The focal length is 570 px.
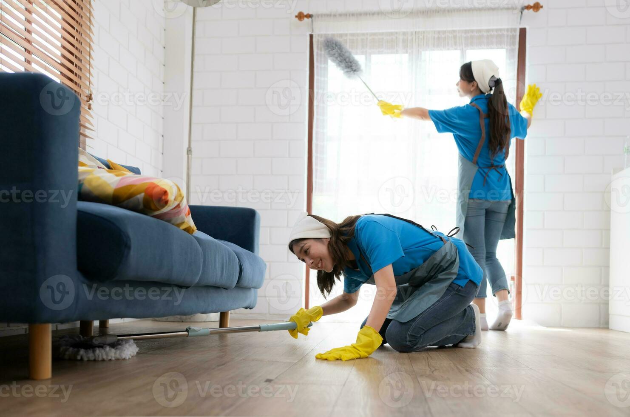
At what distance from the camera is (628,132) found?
3.95 metres

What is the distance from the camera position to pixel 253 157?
4219 mm

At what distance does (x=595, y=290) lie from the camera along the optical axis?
3893 millimetres

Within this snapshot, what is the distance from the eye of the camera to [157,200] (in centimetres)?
162

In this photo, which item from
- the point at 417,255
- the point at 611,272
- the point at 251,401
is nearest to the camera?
the point at 251,401

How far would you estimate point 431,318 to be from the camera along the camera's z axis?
2080mm

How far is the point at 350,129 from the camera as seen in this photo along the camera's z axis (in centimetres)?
418

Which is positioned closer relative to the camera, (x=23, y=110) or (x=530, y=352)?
(x=23, y=110)

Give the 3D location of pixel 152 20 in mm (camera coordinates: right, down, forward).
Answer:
(-1136, -1315, 4016)

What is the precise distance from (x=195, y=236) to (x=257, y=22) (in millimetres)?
2795

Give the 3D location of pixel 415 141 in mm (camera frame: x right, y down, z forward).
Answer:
(712, -473, 4078)

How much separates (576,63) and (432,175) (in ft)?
4.19

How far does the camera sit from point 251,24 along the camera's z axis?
169 inches

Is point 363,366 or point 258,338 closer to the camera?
point 363,366

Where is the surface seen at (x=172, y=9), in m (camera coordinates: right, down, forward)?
(-1.06, -1.48, 4.25)

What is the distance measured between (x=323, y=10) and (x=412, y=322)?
2871 millimetres

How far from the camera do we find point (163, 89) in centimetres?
421

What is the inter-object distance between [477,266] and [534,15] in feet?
8.51

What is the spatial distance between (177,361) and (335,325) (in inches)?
71.4

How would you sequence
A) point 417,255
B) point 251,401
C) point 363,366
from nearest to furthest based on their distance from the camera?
point 251,401 → point 363,366 → point 417,255

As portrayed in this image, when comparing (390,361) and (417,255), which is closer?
(390,361)

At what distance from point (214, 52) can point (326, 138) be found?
107 centimetres

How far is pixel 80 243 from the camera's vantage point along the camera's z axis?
137cm
